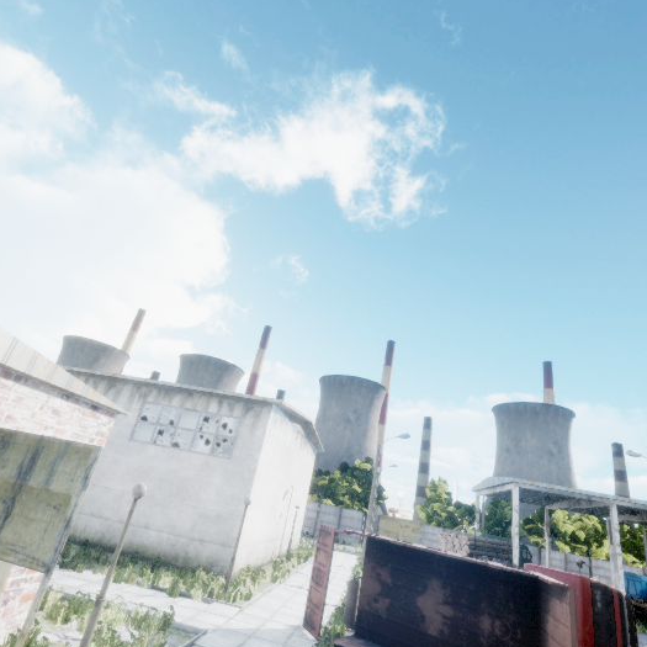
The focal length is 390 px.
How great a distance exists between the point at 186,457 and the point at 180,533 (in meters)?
3.32

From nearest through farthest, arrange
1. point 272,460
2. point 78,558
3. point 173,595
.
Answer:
point 173,595 → point 78,558 → point 272,460

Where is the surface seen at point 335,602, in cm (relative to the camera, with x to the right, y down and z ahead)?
(56, 1219, 1699)

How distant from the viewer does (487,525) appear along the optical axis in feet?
175

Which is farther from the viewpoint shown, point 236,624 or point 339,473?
point 339,473

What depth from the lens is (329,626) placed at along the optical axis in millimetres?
13039

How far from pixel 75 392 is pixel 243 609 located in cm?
1003

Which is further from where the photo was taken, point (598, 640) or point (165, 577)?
point (165, 577)

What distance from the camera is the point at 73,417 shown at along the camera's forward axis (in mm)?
9213

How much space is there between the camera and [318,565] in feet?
43.0

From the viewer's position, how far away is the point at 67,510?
597 centimetres

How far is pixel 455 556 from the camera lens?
10.8 metres

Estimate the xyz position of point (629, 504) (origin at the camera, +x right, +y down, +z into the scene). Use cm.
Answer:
(2298, 1370, 2892)

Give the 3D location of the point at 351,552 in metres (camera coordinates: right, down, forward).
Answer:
(2.72, 21.82, 36.95)

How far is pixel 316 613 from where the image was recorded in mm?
12205

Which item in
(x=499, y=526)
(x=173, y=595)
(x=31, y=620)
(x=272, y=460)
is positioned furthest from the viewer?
(x=499, y=526)

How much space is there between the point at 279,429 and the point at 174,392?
19.7 ft

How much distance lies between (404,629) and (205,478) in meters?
11.0

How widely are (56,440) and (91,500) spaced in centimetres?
1595

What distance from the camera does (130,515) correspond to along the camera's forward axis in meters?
8.39

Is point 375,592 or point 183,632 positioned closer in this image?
point 183,632

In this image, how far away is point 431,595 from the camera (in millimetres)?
11889

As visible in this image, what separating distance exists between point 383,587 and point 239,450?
30.6ft
